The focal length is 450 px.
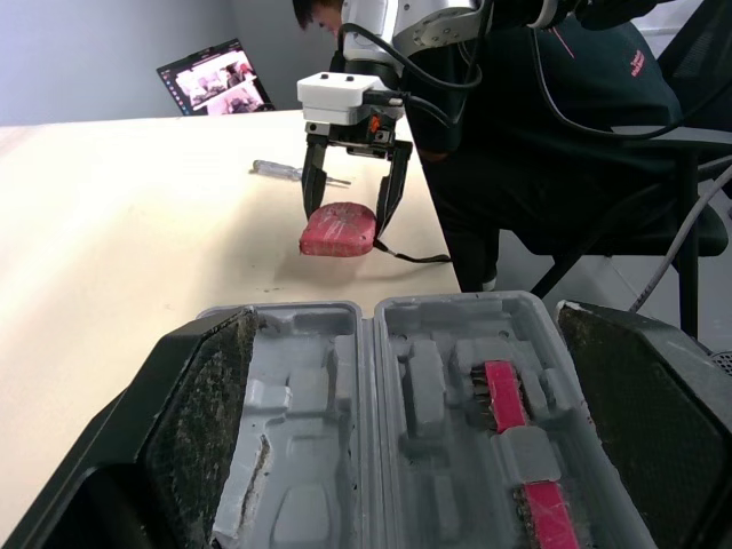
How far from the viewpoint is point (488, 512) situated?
21.4cm

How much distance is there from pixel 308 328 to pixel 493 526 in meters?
0.170

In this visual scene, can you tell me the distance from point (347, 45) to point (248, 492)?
0.304 m

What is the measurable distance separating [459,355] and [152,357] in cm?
23.6

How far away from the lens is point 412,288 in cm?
35.9

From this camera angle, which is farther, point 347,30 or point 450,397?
point 347,30

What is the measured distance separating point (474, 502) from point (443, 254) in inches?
8.40

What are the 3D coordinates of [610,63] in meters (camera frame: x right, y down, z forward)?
(0.430, -0.372, 0.803)

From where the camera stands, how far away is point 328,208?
37.5 centimetres

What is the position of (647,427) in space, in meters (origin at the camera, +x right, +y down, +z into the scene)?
(0.044, 0.025, 0.071)

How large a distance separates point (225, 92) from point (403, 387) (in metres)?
0.955

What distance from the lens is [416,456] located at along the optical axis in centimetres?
23.7

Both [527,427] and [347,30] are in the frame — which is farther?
[347,30]

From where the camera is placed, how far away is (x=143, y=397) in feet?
0.206

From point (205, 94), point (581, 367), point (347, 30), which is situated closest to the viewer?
point (581, 367)

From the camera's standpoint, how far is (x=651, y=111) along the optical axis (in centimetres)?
82.5

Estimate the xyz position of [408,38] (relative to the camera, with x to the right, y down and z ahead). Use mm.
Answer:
(30, -179, 345)

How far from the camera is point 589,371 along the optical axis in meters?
0.090

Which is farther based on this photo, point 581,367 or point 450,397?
point 450,397

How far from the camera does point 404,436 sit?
0.246 m

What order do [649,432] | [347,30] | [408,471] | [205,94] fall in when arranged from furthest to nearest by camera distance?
[205,94] → [347,30] → [408,471] → [649,432]

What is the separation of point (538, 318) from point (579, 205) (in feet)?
2.173

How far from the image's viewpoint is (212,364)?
7.6 centimetres
